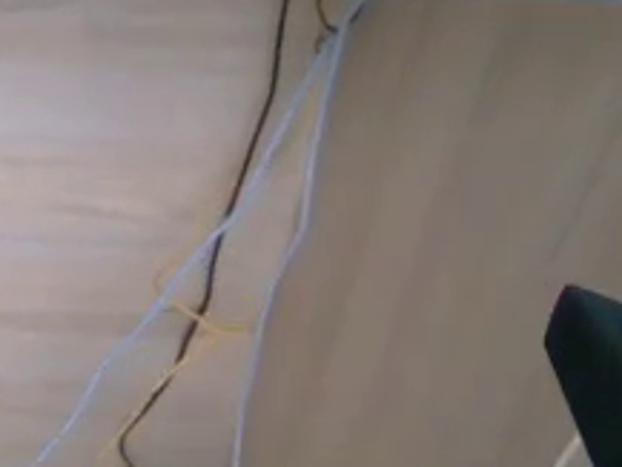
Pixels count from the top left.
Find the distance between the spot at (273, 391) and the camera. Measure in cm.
101.3 cm.
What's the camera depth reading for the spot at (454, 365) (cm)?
61.3 cm.
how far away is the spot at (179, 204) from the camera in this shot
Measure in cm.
95.1 cm.
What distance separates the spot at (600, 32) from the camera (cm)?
49.9 cm.
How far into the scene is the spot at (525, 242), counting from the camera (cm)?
54.4 cm.
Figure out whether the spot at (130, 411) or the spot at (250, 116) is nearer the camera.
The spot at (250, 116).
